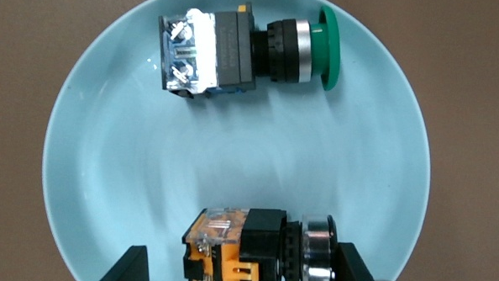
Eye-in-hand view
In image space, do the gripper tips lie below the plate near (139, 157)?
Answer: Yes
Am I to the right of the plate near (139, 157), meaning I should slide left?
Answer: Yes
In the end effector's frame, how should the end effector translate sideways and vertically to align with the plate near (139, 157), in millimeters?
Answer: left by 54, then up by 46
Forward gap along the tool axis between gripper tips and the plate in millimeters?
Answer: 8
